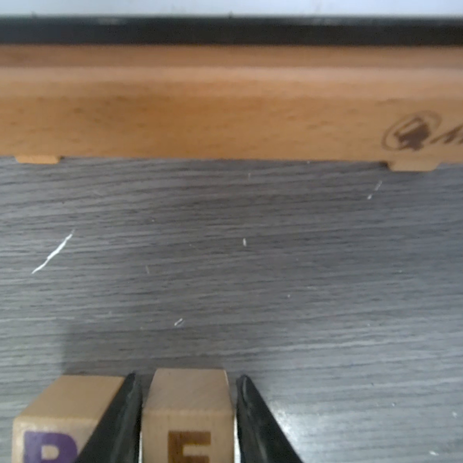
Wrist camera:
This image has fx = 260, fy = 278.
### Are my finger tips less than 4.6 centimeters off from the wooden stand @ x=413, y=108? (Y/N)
N.

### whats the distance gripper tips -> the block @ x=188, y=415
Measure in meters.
0.015

